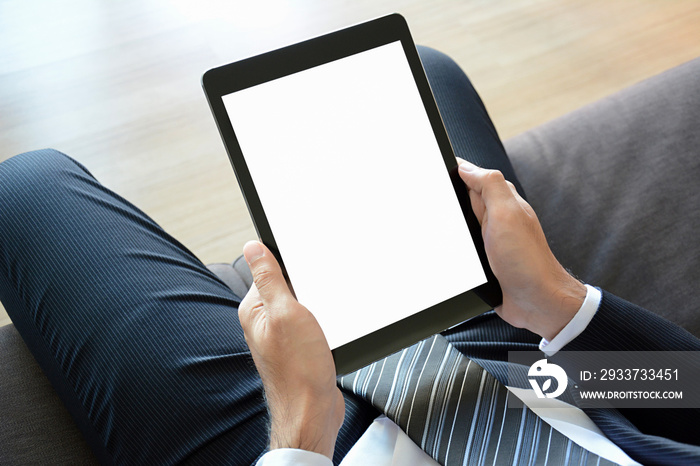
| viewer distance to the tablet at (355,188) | 64.6 centimeters |
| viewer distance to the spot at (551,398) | 66.7 centimeters |
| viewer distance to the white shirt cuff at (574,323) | 65.0 centimeters |
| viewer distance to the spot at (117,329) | 65.9 centimeters |
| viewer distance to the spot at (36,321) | 67.5 centimeters |
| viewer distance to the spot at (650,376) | 64.7 centimeters |
